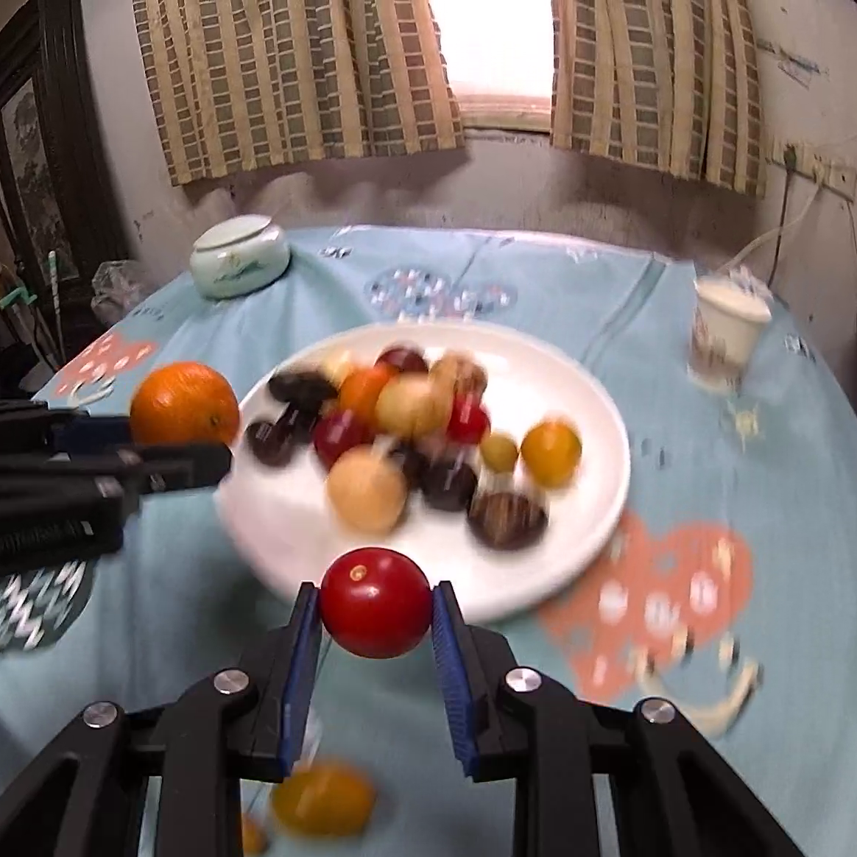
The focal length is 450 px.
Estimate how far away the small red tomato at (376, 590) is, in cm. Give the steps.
Actual size ≈ 3.0 cm
Opposite edges: (376, 547), (376, 659)
Apparent size = 659 - 547 = 112 px
Distance from the camera = focal length · actual size / apparent size = 450 · 3.0 / 112 = 12.1 cm
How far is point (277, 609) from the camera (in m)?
0.235
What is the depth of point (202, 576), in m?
0.256
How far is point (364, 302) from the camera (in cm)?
45.1
